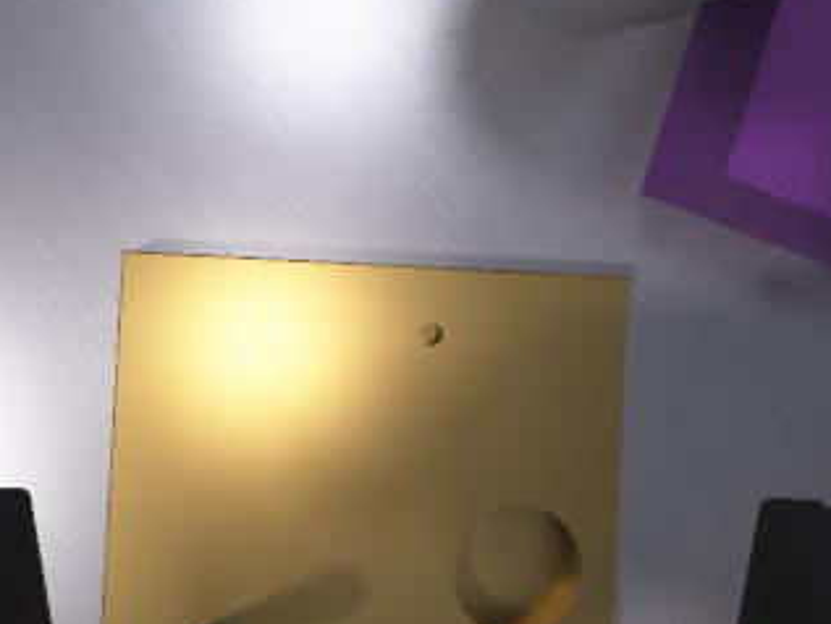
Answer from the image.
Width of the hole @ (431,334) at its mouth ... 0.2 inches
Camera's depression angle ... 79°
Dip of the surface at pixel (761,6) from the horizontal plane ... 90°
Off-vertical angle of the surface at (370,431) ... 90°
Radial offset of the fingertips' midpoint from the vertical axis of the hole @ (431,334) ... 1.2 inches
